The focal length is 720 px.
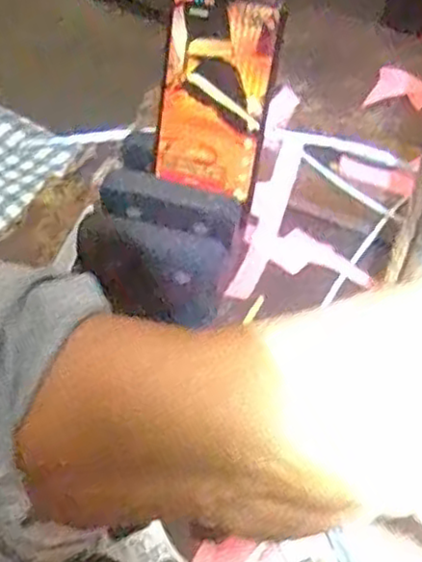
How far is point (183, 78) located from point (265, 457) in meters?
0.353

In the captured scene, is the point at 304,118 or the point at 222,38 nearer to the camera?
the point at 222,38

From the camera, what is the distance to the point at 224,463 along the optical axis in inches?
8.02

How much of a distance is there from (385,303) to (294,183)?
0.393 metres

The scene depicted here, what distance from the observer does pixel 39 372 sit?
0.218 metres

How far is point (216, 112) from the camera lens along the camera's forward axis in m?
0.510

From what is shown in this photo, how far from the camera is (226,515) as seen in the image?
8.48 inches

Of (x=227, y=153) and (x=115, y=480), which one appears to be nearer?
(x=115, y=480)

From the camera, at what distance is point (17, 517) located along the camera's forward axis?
214mm

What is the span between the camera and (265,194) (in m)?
0.608

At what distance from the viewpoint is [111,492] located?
0.220m

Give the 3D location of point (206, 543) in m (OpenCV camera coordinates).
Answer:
(-0.003, 0.155, 0.429)

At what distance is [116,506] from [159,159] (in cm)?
34.5

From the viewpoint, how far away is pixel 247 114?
49.4 cm

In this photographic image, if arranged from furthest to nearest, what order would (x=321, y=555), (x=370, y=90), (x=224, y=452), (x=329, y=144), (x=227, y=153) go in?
(x=370, y=90)
(x=329, y=144)
(x=227, y=153)
(x=321, y=555)
(x=224, y=452)

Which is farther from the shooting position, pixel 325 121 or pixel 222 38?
pixel 325 121

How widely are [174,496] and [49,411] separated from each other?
1.78 inches

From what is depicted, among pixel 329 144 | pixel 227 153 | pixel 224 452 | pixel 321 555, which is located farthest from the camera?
pixel 329 144

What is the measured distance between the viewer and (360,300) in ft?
0.731

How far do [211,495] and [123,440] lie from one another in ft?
0.099

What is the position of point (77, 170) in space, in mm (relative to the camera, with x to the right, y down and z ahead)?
(-118, -98, 632)

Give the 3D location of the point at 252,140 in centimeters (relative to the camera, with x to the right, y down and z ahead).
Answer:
(3.0, -10.0, 50.5)

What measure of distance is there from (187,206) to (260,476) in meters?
0.319
